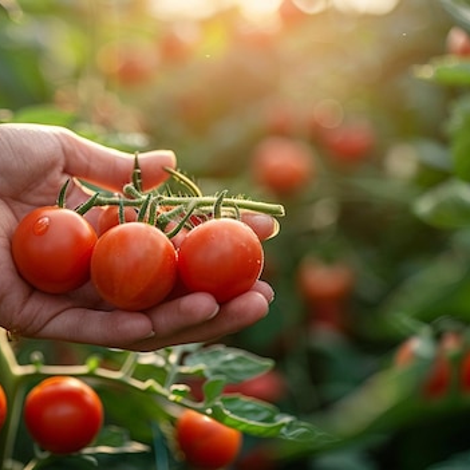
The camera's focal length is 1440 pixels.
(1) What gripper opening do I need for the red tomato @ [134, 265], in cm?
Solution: 4.1
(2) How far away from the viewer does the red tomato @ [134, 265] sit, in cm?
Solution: 65.4
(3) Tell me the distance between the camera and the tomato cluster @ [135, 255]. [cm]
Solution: 65.5
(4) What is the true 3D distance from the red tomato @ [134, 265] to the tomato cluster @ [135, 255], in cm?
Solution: 0.5
